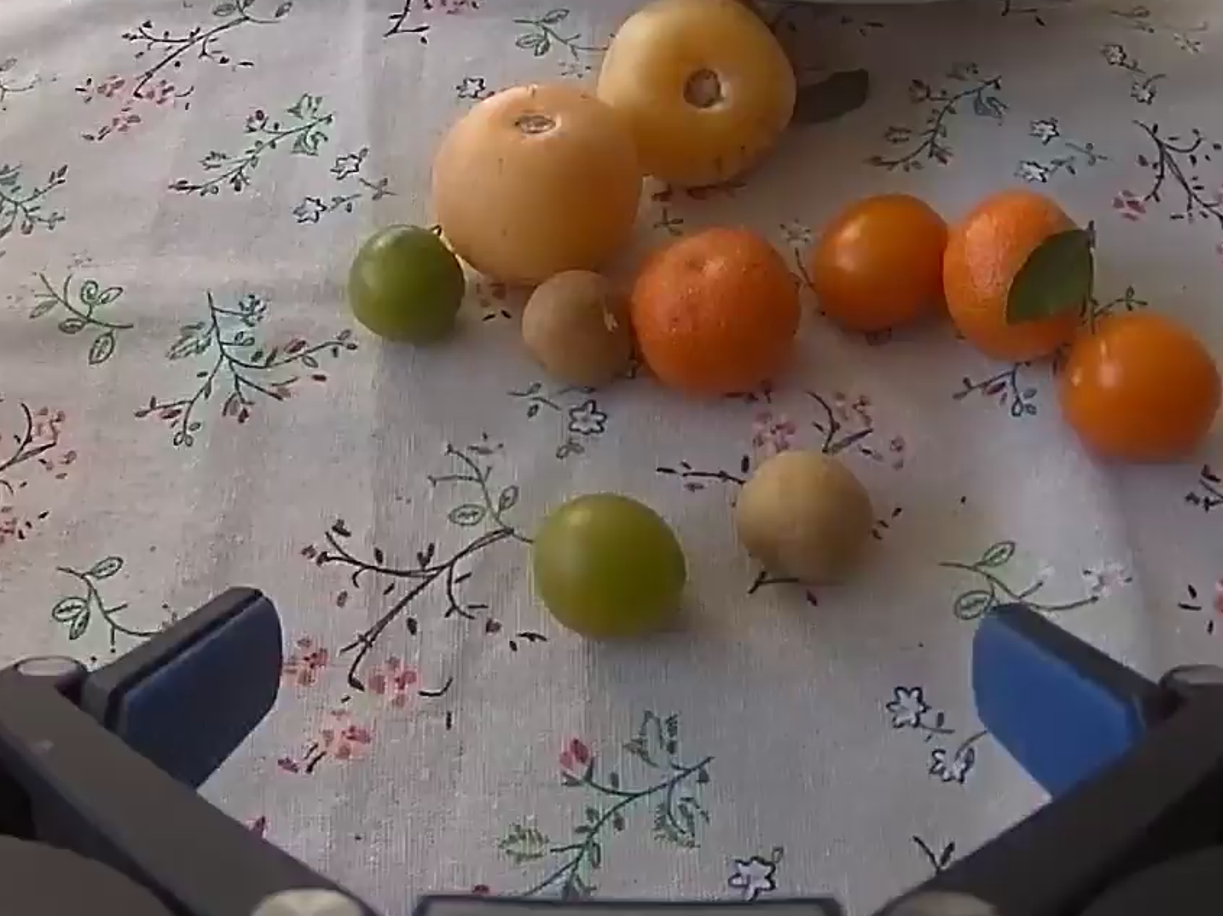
Prompt: If the robot exchanged the positions of the green leaf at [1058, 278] and the small brown fruit at [575, 317], would the green leaf appear on the left or right of the small brown fruit at [575, 317]?
Response: left

Prompt: Zoomed in at the bottom of this image and scrolling up, which of the yellow fruit at [696, 75] or the green leaf comes into view first?
Response: the green leaf

Prompt: Would 'it's to the right of the green leaf' be a correct hint for locating the yellow fruit at [696, 75] in this photo?
Response: no

